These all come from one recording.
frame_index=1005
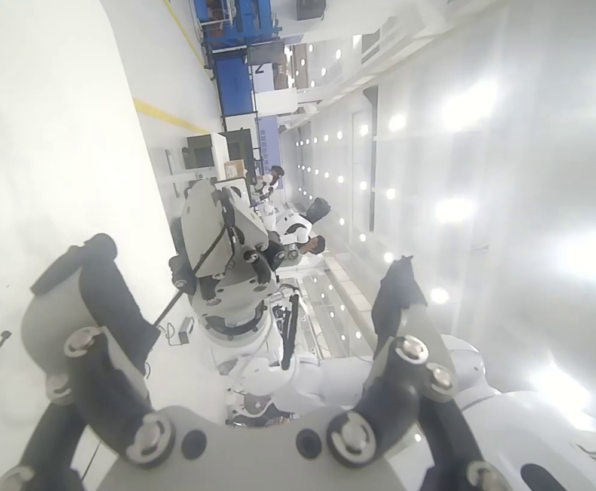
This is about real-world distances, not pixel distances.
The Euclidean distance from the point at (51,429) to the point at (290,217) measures two hundred forty centimetres.
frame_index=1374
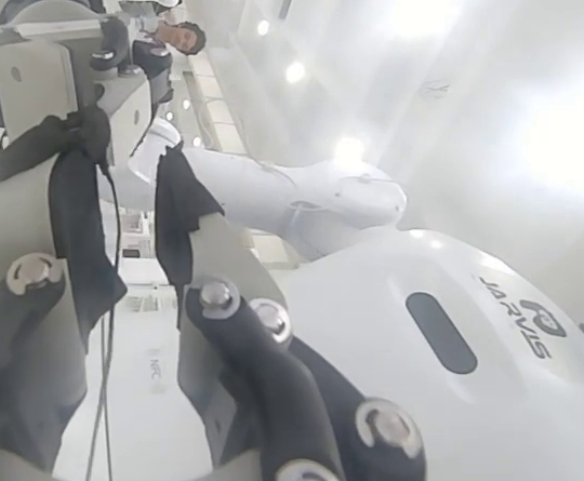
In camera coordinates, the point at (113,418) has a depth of thirty-five centimetres.
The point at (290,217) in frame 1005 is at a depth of two hundred forty-four centimetres.
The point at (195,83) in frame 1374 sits six hundred five centimetres from the camera.
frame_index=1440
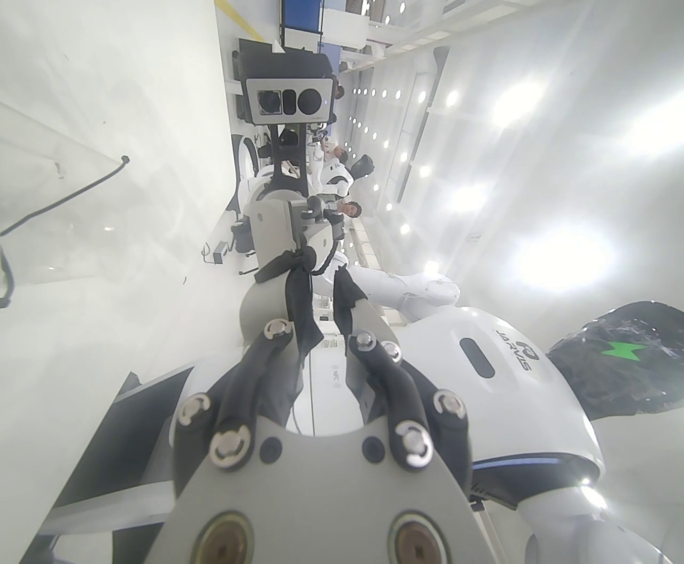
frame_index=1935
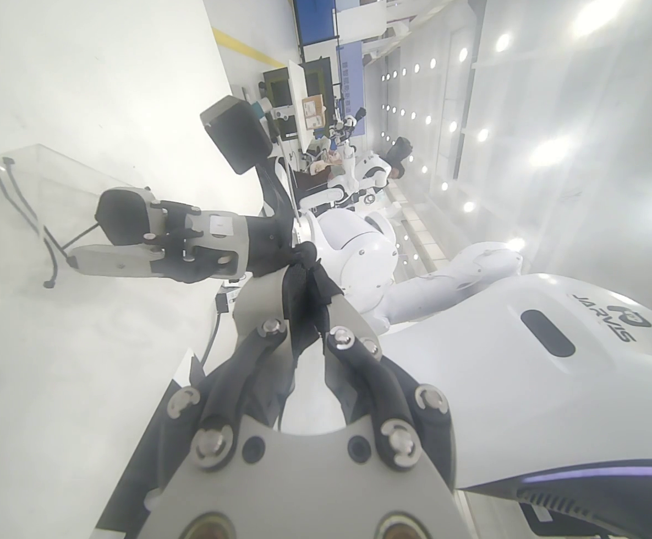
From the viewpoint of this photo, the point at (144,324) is twenty-nine centimetres away.
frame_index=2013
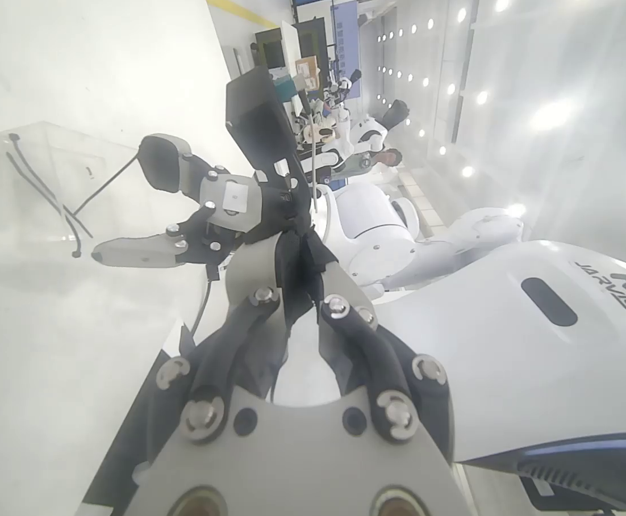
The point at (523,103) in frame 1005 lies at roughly three hundred seventy-eight centimetres from the camera.
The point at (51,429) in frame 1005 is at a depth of six centimetres.
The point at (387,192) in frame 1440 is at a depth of six hundred sixteen centimetres.
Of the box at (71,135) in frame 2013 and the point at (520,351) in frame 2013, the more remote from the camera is the point at (520,351) in frame 2013.
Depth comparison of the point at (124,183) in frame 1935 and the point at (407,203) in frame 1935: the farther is the point at (407,203) in frame 1935.
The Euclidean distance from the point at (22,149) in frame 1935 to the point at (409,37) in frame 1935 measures seven hundred seventy-three centimetres.
